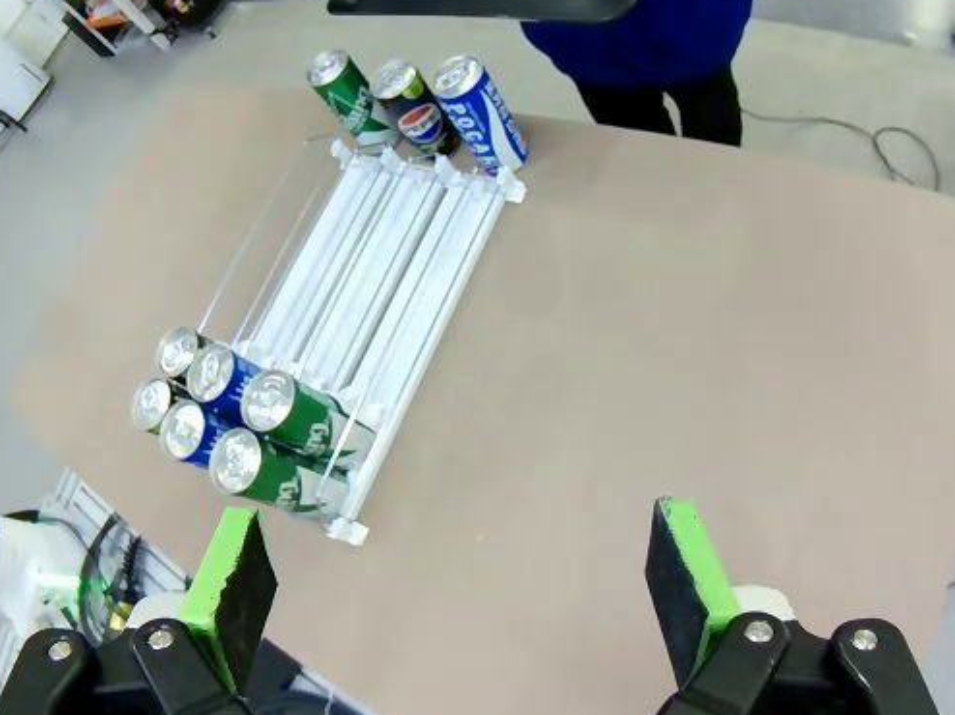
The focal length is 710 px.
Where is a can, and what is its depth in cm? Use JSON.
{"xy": [466, 91], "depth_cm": 61.5}
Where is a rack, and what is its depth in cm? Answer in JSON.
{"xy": [339, 294], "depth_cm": 72.5}
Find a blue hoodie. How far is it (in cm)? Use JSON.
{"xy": [681, 29], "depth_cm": 85.5}
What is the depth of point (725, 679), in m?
0.084
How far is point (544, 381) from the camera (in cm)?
60.4
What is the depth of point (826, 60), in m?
1.631
